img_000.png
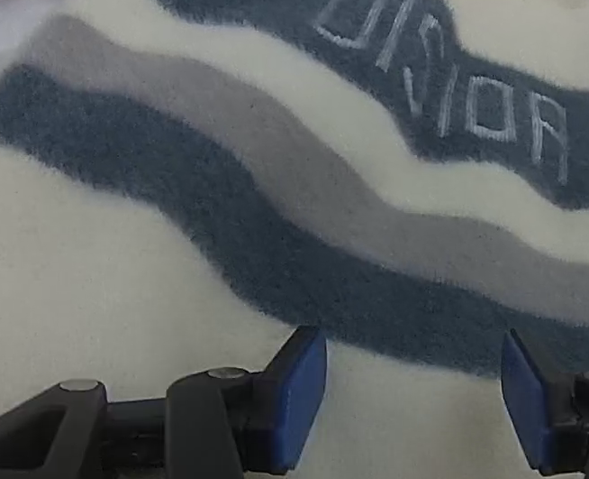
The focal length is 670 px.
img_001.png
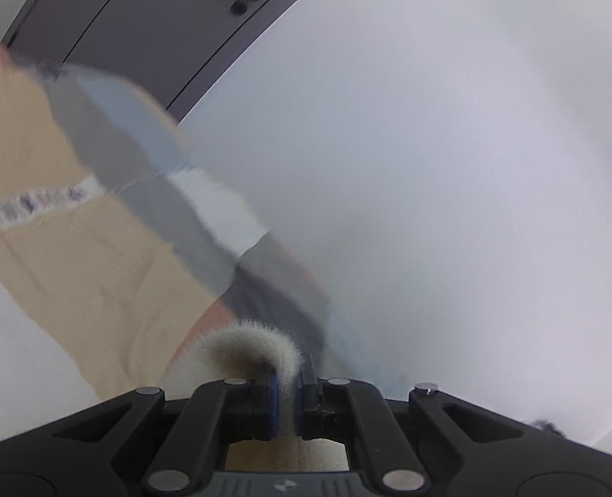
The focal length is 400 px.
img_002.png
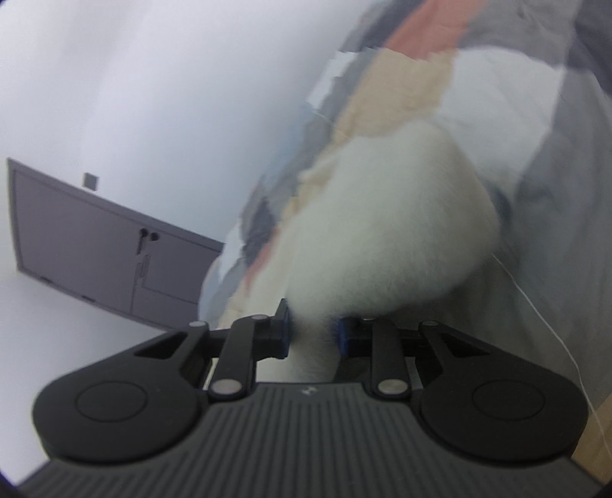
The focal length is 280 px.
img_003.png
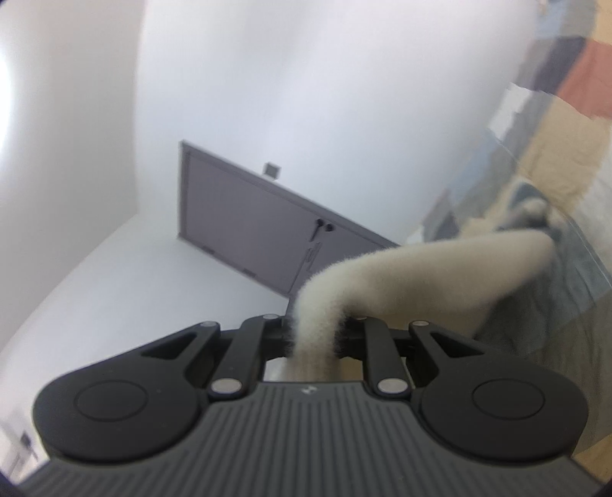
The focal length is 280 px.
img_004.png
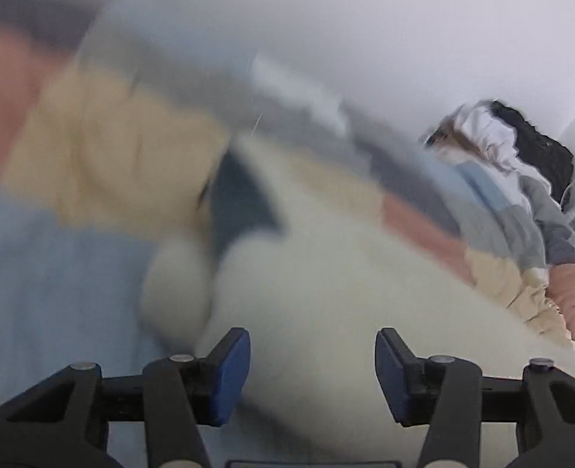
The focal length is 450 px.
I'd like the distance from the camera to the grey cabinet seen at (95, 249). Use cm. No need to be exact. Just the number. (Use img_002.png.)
136

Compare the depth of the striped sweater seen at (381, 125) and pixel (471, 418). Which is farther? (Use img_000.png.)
striped sweater seen at (381, 125)

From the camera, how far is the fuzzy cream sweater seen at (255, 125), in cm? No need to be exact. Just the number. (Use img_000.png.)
19

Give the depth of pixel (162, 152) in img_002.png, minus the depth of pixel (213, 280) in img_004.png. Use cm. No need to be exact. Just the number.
90

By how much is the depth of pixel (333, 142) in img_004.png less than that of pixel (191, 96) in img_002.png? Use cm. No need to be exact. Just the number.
40

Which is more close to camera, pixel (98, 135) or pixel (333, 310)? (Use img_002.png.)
pixel (333, 310)

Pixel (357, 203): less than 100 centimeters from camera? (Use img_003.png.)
No.

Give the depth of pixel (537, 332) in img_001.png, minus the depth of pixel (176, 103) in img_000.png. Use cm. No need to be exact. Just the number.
98

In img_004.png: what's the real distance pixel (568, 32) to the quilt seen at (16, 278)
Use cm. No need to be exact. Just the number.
159

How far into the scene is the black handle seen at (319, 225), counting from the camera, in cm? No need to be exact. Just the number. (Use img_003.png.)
172

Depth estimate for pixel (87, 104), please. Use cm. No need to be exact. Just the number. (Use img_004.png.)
37

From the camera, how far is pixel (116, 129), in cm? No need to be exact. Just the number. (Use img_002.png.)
102

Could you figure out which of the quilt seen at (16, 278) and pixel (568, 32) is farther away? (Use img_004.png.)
pixel (568, 32)

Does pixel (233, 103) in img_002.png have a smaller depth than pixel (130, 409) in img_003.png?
No.

